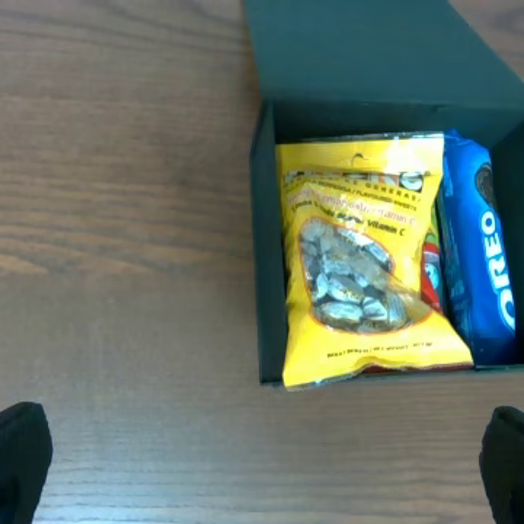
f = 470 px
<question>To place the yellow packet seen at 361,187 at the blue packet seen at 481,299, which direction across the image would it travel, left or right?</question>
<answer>Right.</answer>
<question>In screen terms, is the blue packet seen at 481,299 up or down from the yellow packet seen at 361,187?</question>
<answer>Down.</answer>
